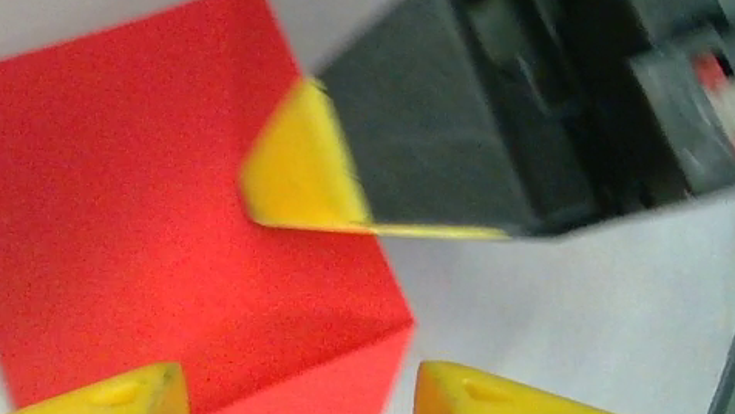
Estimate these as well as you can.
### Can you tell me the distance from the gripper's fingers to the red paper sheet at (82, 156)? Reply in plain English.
Distance from the fingertips to the red paper sheet at (82, 156): 0.103 metres.

